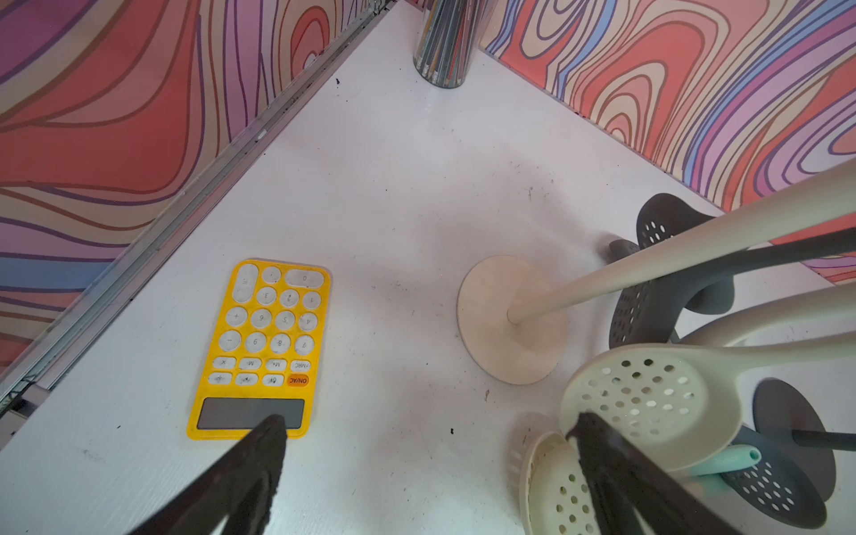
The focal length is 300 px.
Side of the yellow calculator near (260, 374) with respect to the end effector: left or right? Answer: Left.
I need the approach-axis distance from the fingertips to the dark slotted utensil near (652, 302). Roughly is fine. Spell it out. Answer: Four inches.
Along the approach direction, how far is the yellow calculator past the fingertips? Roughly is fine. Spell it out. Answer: Five inches.
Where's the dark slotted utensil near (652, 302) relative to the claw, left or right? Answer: Right.
